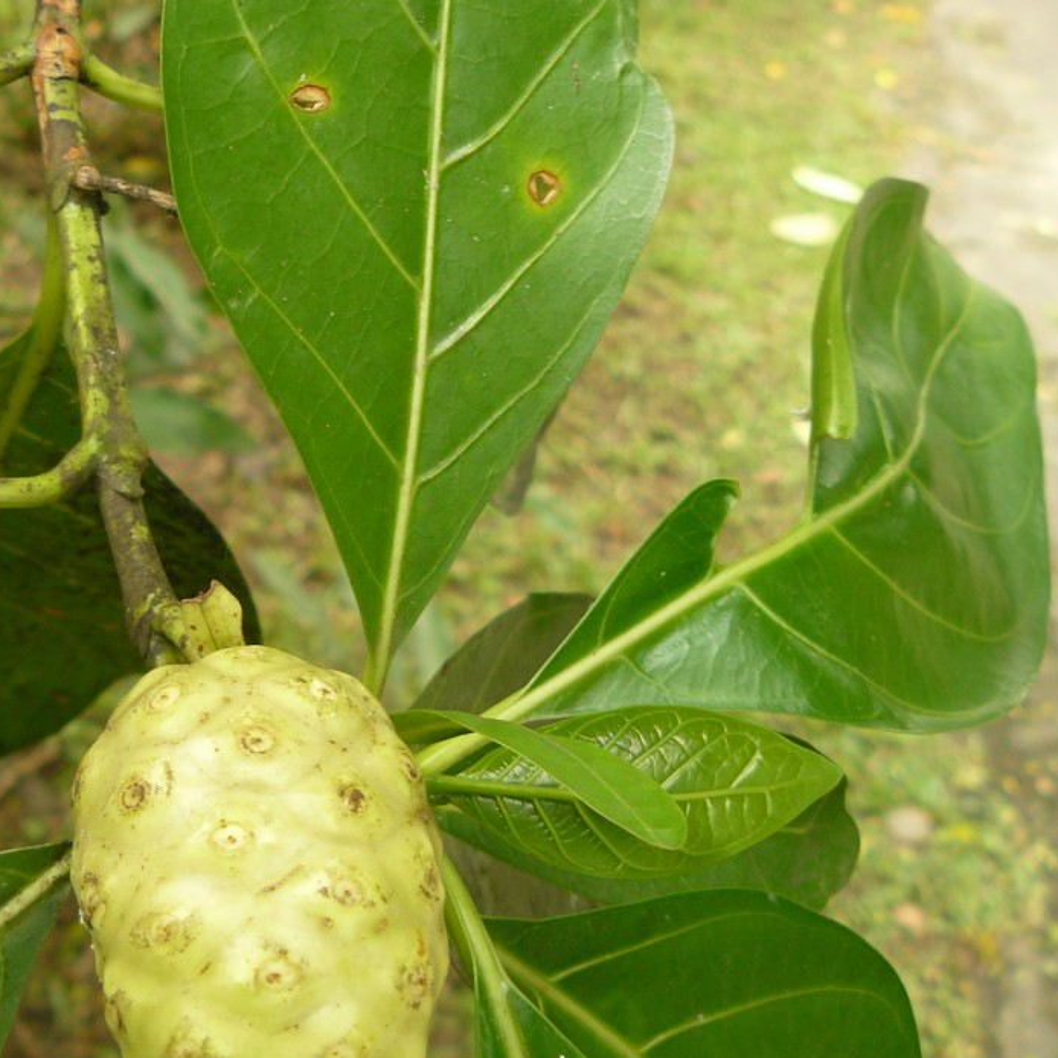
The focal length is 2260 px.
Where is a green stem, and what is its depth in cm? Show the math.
Position in the image: (104, 363)
Opposite edges: (43, 28), (159, 659)
Size in the image = sqrt((159 - 43)**2 + (659 - 28)**2) = 642 px
True size ~ 10.1 cm
Depth = focal length * true size / size in the image = 2260 * 10.1 / 642 = 35.6 cm
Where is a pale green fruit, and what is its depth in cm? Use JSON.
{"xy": [261, 912], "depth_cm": 30.5}
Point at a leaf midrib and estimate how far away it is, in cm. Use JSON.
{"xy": [438, 145], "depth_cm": 39.4}
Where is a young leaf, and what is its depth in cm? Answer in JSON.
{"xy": [429, 2], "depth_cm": 39.2}
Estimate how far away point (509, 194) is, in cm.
39.7
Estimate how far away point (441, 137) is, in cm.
39.4
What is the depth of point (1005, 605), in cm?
43.9
